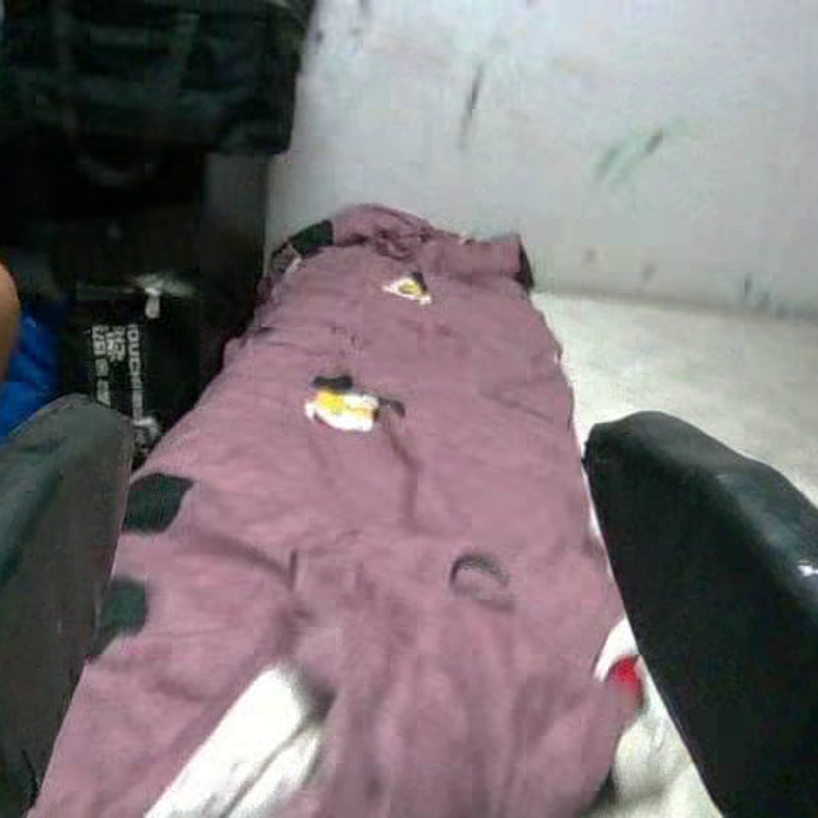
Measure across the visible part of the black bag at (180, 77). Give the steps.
True span: about 44.7 cm
Endpoints: (5, 77), (295, 77)
Span in pixels = 295 - 5 = 290 px
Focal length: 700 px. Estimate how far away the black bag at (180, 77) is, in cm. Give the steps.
Depth = focal length * true span / span in pixels = 700 * 44.7 / 290 = 107.9 cm
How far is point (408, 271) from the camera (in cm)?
123.6
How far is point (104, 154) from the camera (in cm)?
108.7
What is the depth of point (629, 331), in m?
1.179
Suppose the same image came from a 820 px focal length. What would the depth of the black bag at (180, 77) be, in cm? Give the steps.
Depth = focal length * true span / span in pixels = 820 * 44.7 / 290 = 126.4 cm
